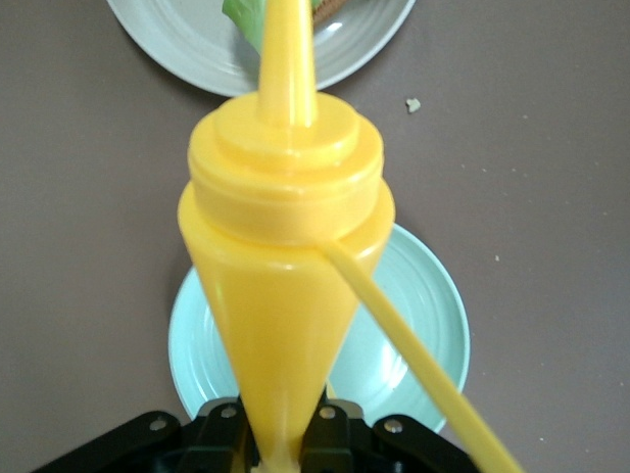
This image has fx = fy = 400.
nearest pick (the surface at <294, 67>, the surface at <528, 69>): the surface at <294, 67>
the surface at <117, 150> vs the surface at <310, 121> nearer: the surface at <310, 121>
depth to the surface at <242, 431>: 4.3 inches
the surface at <405, 289> depth estimate: 10.7 inches
direct distance the surface at <310, 121>–the surface at <242, 431>: 3.4 inches
sensor-to-surface at <92, 225> distance: 10.8 inches
line length the surface at <294, 67> to the surface at <92, 225>: 9.9 inches
distance between the surface at <405, 289> and the surface at <117, 150>: 8.6 inches
